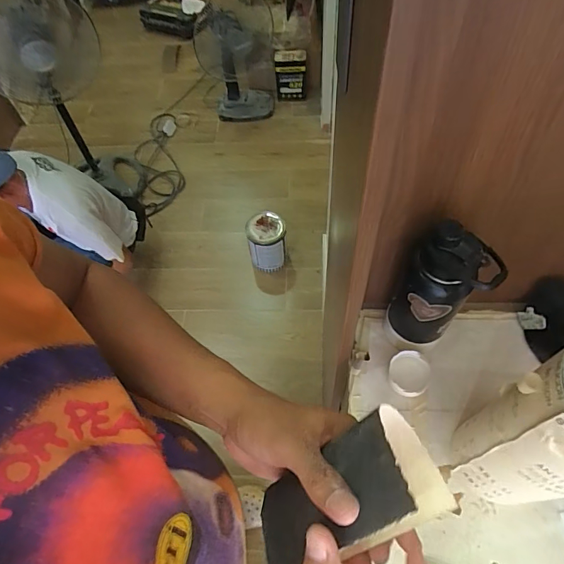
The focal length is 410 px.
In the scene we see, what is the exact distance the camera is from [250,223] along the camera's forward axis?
1.683m

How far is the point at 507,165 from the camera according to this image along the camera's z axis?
44.3cm

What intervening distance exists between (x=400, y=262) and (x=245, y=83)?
2.267 metres

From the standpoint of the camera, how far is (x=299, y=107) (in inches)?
99.60

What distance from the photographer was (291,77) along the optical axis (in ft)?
8.120

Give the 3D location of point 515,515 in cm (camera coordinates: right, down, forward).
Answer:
(31.1, 31.0, 54.8)

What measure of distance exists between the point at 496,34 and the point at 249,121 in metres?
2.190

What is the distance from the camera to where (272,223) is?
1.698m

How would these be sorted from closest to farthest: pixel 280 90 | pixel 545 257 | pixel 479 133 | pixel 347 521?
pixel 347 521
pixel 479 133
pixel 545 257
pixel 280 90

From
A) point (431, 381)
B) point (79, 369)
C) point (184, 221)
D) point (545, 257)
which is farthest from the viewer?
point (184, 221)

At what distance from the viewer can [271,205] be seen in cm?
205.5

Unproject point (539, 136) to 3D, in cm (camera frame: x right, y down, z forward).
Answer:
(25.6, -14.5, 41.0)

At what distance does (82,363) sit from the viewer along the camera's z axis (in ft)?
0.908

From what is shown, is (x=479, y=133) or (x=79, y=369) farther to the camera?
(x=479, y=133)

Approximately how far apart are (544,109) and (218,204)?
180.0 cm

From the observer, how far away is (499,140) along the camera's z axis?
1.392 feet

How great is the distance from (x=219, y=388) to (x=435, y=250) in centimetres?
30.1

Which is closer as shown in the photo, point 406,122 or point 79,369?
point 79,369

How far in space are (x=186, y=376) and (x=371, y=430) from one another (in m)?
0.168

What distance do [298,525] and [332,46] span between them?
2.406m

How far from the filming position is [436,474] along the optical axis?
0.274 meters

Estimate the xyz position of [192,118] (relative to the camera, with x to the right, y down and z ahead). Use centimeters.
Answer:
(-54.3, -99.6, 251.6)

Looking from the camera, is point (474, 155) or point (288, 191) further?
point (288, 191)
